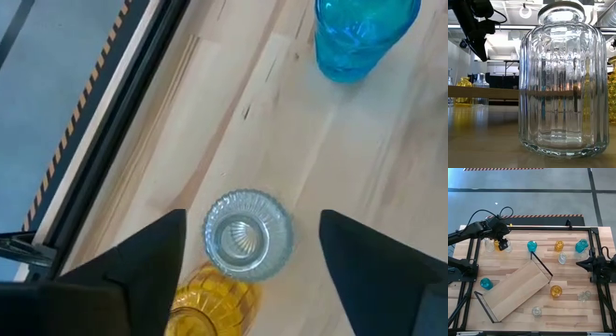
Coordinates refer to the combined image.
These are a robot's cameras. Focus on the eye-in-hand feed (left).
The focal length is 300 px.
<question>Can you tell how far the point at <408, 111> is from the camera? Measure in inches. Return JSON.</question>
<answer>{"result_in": 10.4}</answer>
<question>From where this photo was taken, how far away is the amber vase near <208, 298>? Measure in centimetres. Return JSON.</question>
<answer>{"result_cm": 18.4}</answer>
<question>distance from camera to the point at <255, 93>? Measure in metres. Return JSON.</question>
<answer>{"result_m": 0.295}</answer>
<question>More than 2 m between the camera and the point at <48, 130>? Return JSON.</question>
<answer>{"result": false}</answer>
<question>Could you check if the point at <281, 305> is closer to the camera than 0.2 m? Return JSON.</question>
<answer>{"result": false}</answer>
